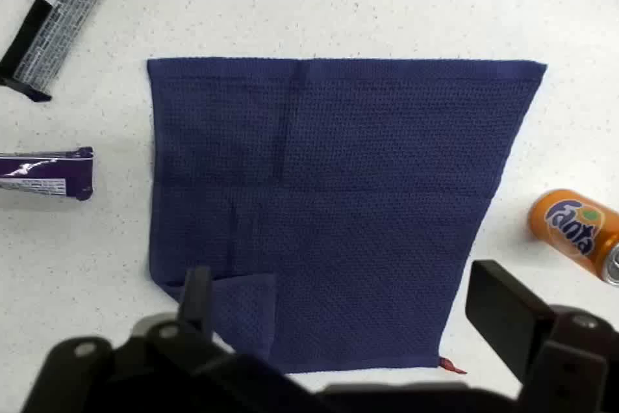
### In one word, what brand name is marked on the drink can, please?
Fanta

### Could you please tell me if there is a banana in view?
No, there isn't.

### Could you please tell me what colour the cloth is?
The cloth is dark blue.

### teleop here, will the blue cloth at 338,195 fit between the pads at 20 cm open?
No

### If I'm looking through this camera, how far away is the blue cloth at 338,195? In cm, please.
46.0 cm

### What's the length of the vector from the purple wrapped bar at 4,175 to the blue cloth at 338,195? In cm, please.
29.9 cm

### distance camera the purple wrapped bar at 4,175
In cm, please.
39.8 cm

